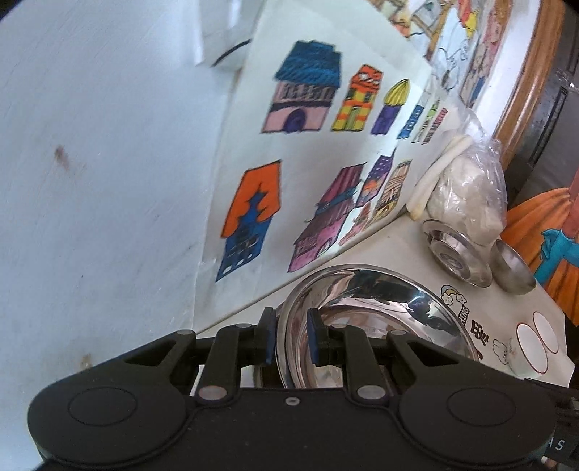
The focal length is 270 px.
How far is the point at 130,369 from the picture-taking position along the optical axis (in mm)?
63

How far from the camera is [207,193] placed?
0.12m

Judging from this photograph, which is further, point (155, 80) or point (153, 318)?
point (153, 318)

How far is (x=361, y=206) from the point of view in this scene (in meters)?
0.28

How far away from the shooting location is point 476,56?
0.26m

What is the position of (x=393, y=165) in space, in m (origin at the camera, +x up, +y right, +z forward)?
(0.095, 0.114, 0.279)

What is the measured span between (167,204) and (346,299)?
14.9cm

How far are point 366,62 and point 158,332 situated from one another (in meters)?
0.22

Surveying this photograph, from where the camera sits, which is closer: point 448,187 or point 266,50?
point 266,50

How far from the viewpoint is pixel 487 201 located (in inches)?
16.82

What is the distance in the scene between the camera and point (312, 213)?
0.688 ft

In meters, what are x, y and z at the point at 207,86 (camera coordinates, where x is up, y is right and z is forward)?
(0.059, -0.030, 0.082)

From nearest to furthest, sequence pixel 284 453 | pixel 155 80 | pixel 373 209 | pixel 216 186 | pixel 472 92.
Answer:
pixel 284 453
pixel 155 80
pixel 216 186
pixel 373 209
pixel 472 92

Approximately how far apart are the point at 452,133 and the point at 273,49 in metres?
0.47

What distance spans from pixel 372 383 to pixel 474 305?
0.37 m

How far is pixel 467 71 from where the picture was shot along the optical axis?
269 millimetres

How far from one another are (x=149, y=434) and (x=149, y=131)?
90 mm

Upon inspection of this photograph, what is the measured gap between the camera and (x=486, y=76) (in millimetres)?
385

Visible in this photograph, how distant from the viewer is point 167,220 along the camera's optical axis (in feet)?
0.36

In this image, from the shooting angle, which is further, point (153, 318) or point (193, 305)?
point (193, 305)

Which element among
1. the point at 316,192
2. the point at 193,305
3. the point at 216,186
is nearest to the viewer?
the point at 216,186

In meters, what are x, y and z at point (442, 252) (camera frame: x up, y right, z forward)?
(-0.005, 0.254, 0.409)

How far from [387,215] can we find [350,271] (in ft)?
0.69
